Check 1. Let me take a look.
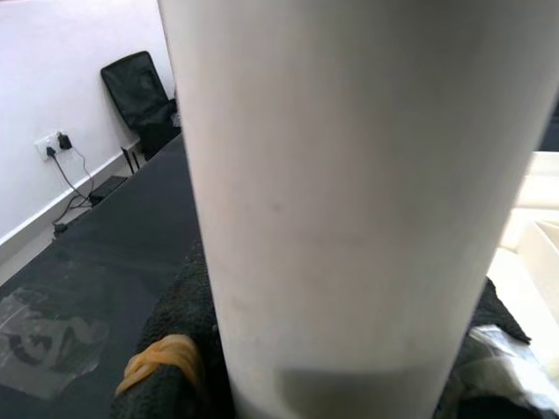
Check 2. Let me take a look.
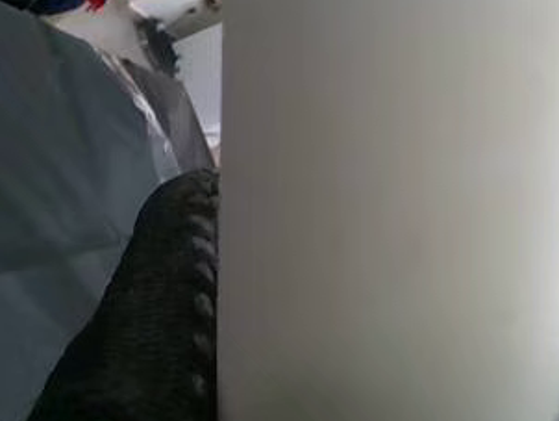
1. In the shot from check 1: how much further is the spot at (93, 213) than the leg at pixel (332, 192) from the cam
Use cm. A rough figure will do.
30 centimeters
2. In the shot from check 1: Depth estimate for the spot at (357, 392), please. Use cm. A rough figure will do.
7 centimeters
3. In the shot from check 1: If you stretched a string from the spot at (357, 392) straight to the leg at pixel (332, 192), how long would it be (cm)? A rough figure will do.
4 centimeters
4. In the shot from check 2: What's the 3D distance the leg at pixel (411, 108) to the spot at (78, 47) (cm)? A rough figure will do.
45 centimeters
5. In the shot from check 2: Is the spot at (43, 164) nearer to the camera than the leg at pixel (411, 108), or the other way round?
the leg at pixel (411, 108)
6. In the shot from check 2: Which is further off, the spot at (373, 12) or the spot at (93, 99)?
the spot at (93, 99)
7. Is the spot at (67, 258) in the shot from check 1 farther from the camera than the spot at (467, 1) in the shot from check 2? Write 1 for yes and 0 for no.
1
